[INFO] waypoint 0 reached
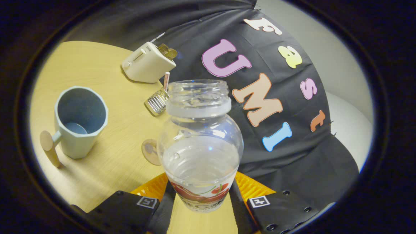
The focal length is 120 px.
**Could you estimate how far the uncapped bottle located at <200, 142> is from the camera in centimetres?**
7.4 centimeters.

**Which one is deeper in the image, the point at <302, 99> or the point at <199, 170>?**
The point at <302, 99>.

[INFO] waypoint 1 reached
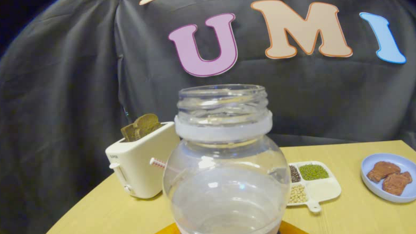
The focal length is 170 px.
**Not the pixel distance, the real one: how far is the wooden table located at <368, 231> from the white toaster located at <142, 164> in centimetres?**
49.0 centimeters.

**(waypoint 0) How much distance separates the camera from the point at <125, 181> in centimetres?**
14.1 centimeters.

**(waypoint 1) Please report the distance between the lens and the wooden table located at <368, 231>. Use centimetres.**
11.9 centimeters.

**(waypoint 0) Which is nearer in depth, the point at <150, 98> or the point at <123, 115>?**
The point at <123, 115>.

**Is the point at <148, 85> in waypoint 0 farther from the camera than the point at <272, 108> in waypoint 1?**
No.

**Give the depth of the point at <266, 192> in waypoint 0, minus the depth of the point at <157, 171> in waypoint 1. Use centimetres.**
-33.6 centimeters.

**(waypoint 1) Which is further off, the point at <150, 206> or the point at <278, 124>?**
The point at <278, 124>.

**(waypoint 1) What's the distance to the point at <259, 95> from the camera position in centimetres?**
7.4 centimeters.

